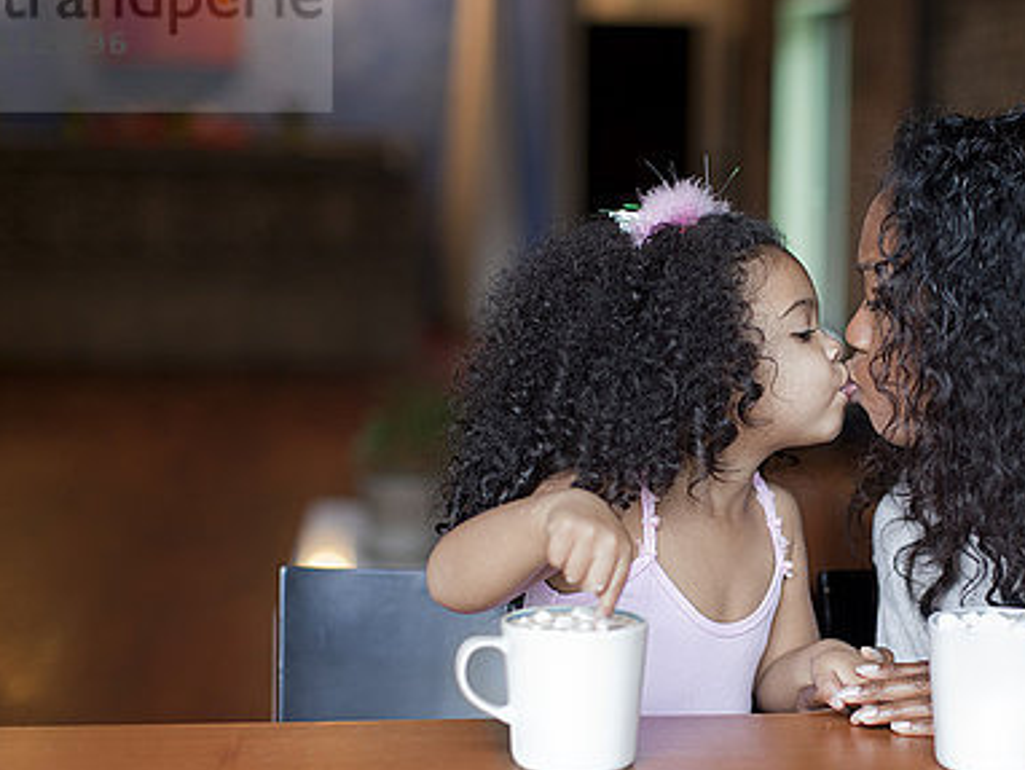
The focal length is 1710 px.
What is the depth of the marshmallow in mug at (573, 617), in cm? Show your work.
Opposite edges: (507, 615), (632, 623)
Real size ≈ 8.5 cm
Size in pixels = √((632 - 507)² + (623 - 615)²) = 125 px
Distance = focal length × real size / size in pixels = 1710 × 8.5 / 125 = 116.3 cm
